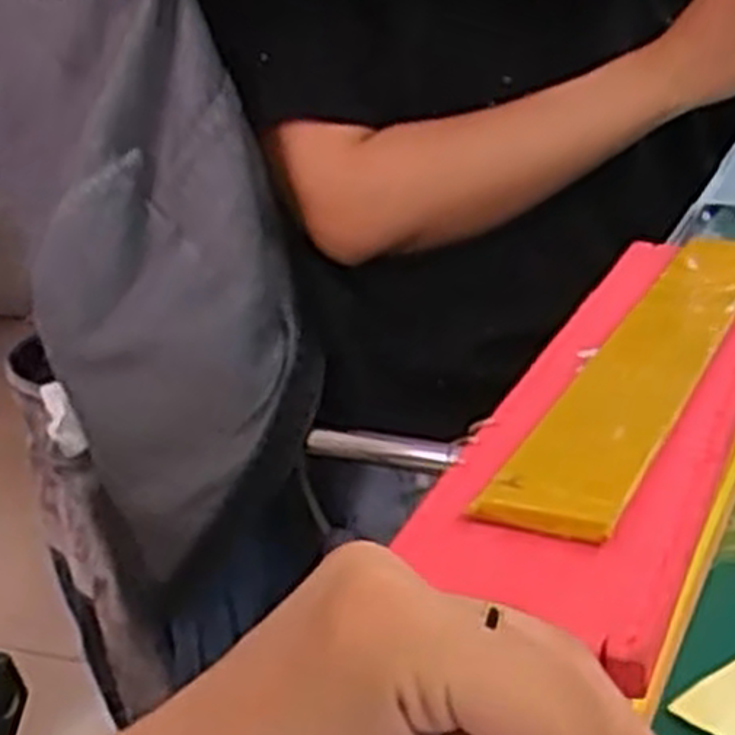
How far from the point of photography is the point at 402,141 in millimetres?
826

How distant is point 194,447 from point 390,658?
580 millimetres

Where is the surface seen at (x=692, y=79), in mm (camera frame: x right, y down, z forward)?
(232, -206, 825)

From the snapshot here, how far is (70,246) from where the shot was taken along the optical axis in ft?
2.539

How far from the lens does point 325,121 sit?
32.00 inches

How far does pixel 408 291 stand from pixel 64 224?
0.230 m

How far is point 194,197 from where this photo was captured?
77.2cm

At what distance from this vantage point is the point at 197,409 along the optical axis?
78.0 centimetres

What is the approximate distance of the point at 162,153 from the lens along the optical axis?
2.519ft

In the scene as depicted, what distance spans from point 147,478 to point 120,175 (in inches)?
7.54

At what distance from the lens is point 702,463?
35.3cm

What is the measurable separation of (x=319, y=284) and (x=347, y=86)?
0.134m

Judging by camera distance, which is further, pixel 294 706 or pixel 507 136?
pixel 507 136

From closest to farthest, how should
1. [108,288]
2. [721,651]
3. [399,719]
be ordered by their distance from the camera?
1. [399,719]
2. [721,651]
3. [108,288]

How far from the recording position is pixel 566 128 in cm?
83.0

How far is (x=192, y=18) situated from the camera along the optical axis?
774mm

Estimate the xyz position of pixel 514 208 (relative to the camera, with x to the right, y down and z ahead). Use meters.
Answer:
(0.107, -0.114, 0.841)

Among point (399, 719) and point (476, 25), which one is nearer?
point (399, 719)

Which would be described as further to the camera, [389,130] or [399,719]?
[389,130]

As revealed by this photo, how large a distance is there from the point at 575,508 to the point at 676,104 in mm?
590

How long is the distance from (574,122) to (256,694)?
671 mm

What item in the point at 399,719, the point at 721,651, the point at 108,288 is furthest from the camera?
the point at 108,288

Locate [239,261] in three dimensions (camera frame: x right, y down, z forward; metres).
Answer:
(-0.080, -0.067, 0.777)
